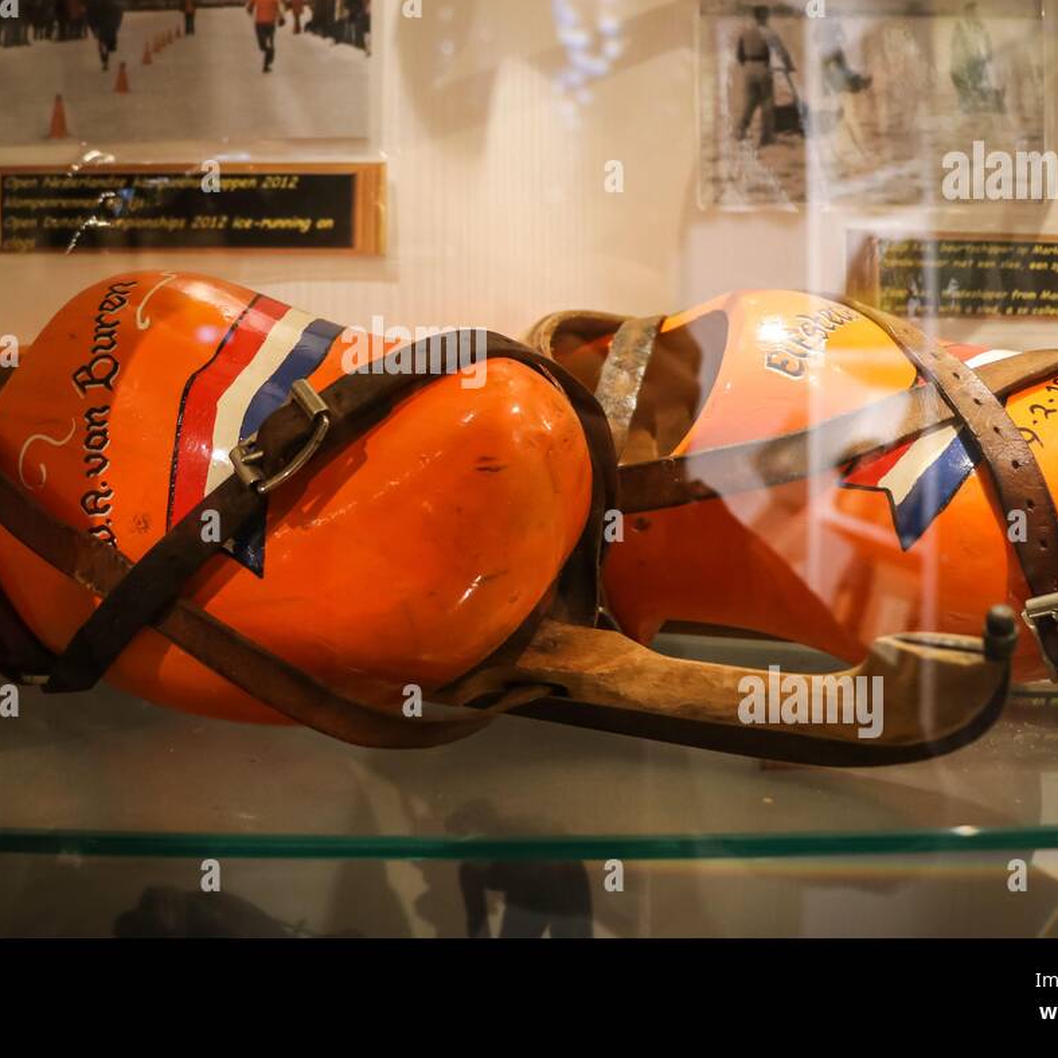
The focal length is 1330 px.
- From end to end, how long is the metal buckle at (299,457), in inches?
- I'd say 1.4 in.
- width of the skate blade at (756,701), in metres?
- Maybe 0.028 m.
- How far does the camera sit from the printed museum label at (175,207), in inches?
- Maybe 20.8 in.
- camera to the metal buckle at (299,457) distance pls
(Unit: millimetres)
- 425 mm from the camera.
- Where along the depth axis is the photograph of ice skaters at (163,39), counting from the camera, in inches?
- Close to 20.7 in.
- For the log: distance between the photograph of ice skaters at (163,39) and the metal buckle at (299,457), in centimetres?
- Close to 20.1 cm.
